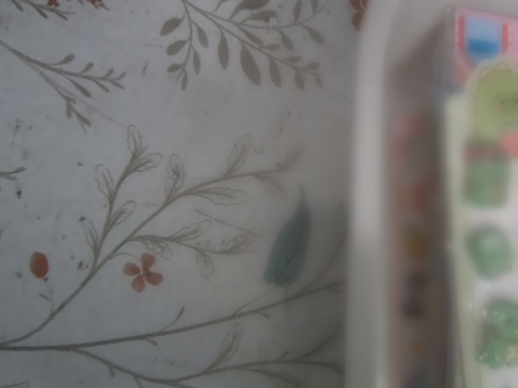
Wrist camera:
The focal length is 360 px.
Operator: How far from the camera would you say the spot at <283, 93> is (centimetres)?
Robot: 14.2
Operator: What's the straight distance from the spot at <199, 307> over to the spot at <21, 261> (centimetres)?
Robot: 6.0
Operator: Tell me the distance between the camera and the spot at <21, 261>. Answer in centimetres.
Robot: 14.7
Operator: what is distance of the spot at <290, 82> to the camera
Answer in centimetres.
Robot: 14.3
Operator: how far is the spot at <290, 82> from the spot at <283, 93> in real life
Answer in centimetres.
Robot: 0.5
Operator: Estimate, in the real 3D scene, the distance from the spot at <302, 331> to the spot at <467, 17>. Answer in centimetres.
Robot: 11.0
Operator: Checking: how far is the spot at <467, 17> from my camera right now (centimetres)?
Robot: 9.7
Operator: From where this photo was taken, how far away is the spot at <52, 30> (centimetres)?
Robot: 15.5
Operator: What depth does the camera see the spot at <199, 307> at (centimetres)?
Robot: 13.7
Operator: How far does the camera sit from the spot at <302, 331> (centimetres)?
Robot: 13.1
